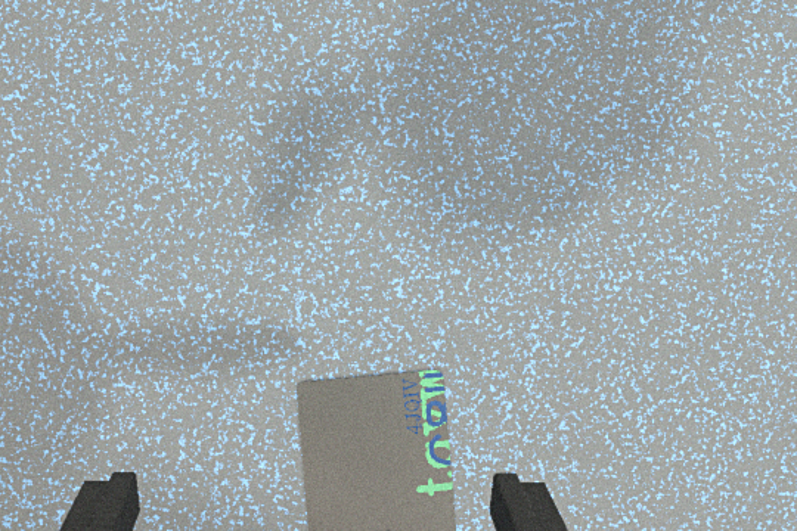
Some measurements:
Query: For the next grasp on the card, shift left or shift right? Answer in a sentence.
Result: For alignment with the card, the direction of travel is right.
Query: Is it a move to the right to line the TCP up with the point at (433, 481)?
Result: yes
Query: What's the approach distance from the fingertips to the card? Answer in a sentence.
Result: Only counting the approach direction, the card is forward of the fingertip plane by 7.0 cm.
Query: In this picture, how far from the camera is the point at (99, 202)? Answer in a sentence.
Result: In this image, the depth of the point at (99, 202) is roughly 23.7 cm.
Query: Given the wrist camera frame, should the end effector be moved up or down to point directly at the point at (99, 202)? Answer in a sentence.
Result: In this camera frame, the fingers aim at the point at (99, 202) once they move up.
